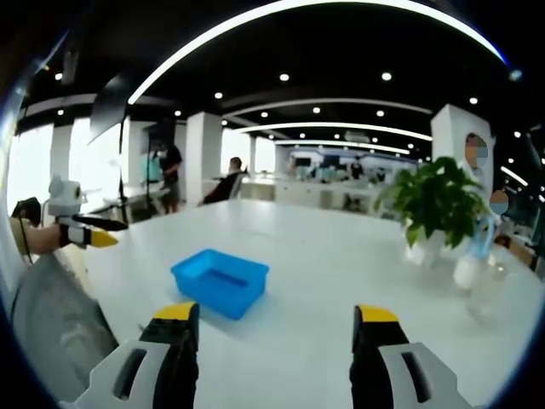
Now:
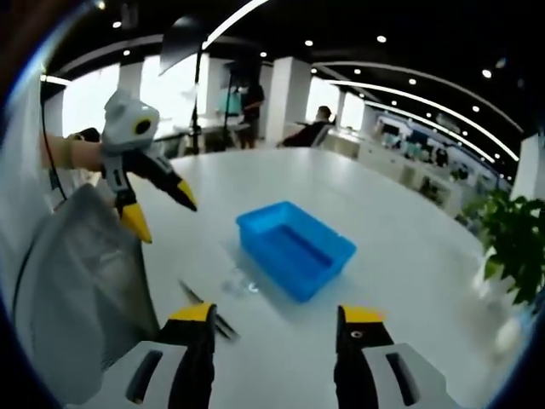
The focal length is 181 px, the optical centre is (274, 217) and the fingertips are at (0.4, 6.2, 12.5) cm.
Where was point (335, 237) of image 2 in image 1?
[251, 264]
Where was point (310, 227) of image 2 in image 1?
[230, 264]
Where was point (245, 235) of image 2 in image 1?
[180, 281]
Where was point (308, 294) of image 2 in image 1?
[241, 313]
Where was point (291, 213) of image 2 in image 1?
[214, 257]
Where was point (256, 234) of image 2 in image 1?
[190, 279]
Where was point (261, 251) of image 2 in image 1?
[196, 290]
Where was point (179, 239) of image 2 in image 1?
[128, 296]
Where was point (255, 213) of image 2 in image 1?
[184, 262]
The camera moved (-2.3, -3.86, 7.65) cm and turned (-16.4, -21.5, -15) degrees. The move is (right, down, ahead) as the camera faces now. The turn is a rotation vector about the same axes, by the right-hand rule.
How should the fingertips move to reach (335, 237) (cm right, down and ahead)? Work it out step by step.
Same point in image 1: (251, 264)
Lens distortion: small
Without the rotation = (251, 264) rotated by (16.4, 21.5, 15) degrees = (315, 213)
Parallax in y = 213 - 237 = -24 px
Pixels from centre = 213 - 217 = -4 px
Depth = (focal length * move down - pixels from centre * move ahead) / parallax = (181 * (-3.86) - (-4) * 7.65) / (-24) = (-698.66 - (-30.6)) / (-24) = -668.06 / (-24) = 27.8 cm
Right of the camera ≈ 9.9 cm
Down from the camera ≈ 3.1 cm
From the fingertips = (right, down, depth) - fingertips = (9.9, 3.1, 27.8) - (0.4, 6.2, 12.5) = (9.5, -3.1, 15.3) cm
Between the fingers? no
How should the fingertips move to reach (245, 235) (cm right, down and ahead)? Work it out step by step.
Same point in image 1: (180, 281)
Lens distortion: too large to triangulate
Depth by eye ≈ 28.9 cm
Right of the camera = (x - centre x) * depth / focal length = (245 - 274) * 28.9 / 181 = -4.6 cm
Down from the camera = (y - centre y) * depth / focal length = (235 - 217) * 28.9 / 181 = 2.9 cm
From the fingertips = (right, down, depth) - fingertips = (-4.6, 2.9, 28.9) - (0.4, 6.2, 12.5) = (-5.0, -3.3, 16.4) cm
Between the fingers? no
